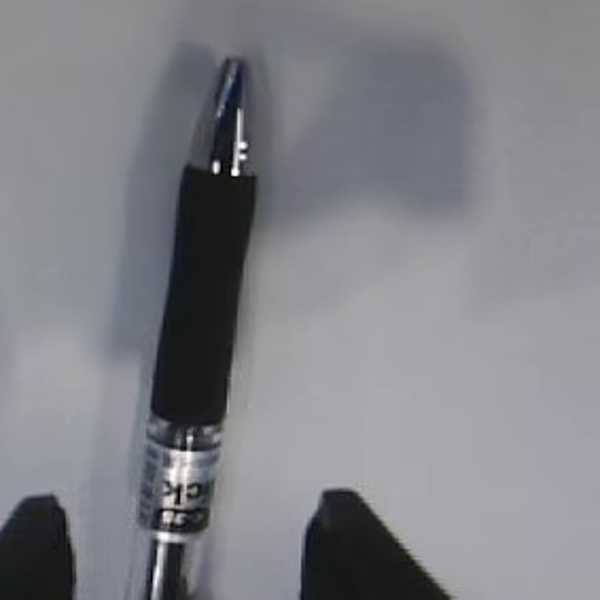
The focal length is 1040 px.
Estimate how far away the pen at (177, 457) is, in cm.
15.9
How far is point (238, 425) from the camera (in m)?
0.17
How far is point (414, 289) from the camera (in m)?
0.16
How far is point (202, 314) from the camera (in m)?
0.15
